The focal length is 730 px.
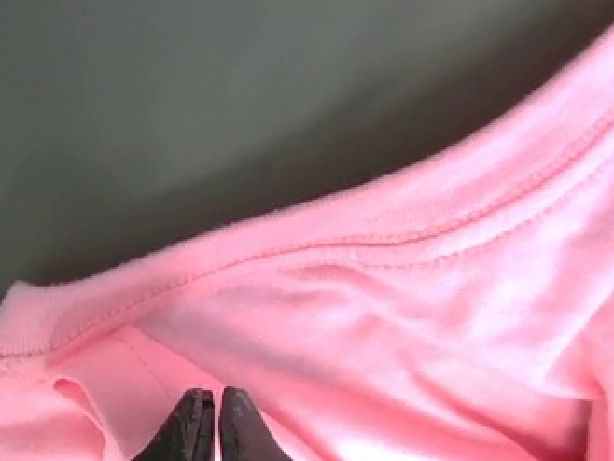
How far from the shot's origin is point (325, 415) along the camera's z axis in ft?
0.585

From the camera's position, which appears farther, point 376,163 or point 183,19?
point 376,163

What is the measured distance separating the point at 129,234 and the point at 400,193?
0.057 m

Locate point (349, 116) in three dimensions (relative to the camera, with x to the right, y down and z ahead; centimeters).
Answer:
(0.9, -2.4, 15.9)

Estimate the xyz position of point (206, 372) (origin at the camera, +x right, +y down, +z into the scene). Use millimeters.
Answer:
(-23, 33, 166)

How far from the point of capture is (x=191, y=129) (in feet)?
0.492

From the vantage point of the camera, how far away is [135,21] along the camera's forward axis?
0.453 ft

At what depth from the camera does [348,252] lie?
159mm

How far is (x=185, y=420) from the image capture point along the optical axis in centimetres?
11.9

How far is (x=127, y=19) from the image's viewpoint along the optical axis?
137 mm

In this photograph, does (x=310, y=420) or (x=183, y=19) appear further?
(x=310, y=420)

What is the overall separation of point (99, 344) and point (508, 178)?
0.298ft

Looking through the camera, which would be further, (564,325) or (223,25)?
(564,325)

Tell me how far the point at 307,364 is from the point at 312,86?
0.066 metres

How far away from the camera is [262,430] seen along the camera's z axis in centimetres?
11.6

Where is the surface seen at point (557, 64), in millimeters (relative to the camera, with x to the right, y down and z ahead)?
(53, -35, 168)

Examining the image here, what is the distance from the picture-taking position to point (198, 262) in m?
0.153

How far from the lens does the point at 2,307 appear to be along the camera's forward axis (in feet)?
0.464

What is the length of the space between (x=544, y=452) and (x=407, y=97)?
4.50 inches

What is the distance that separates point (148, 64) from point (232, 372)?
72 millimetres

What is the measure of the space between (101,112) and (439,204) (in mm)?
69
